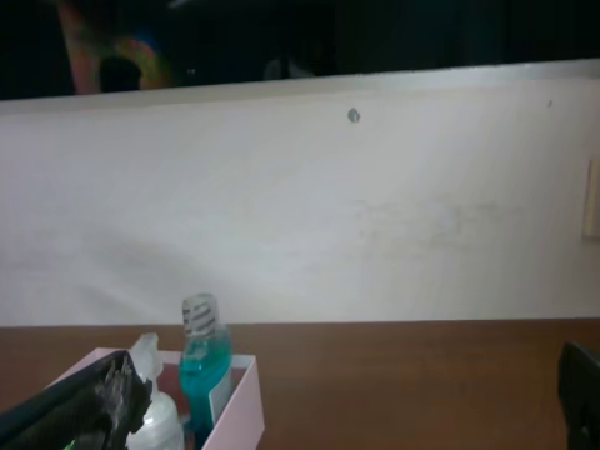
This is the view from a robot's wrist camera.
forward gap from the fingertips along the gripper's pointing direction to the bottle at [205, 374]: 7.9 inches
gripper-frame up/down to the bottle at [205, 374]: down by 7.9 inches
required lateral move for the bottle at [205, 374]: left
